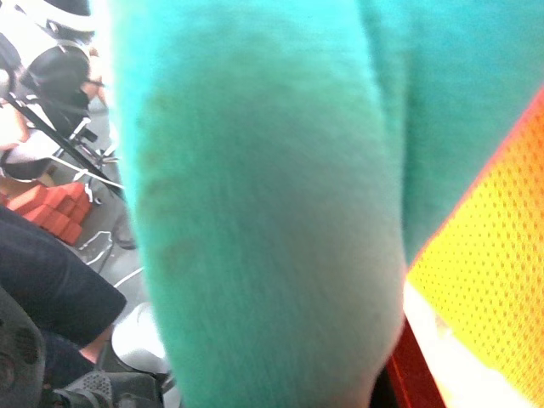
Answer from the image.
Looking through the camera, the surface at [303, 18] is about 0.061 meters away.
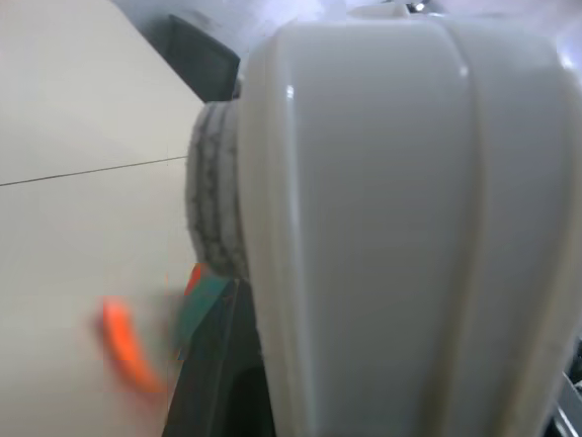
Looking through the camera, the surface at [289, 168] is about 0.050 meters away.
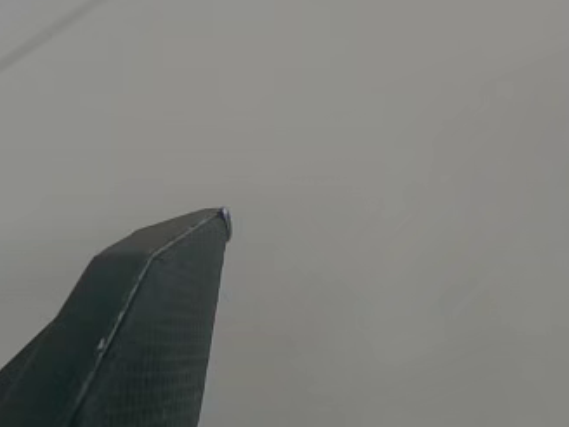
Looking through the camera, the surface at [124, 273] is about 0.075 meters away.
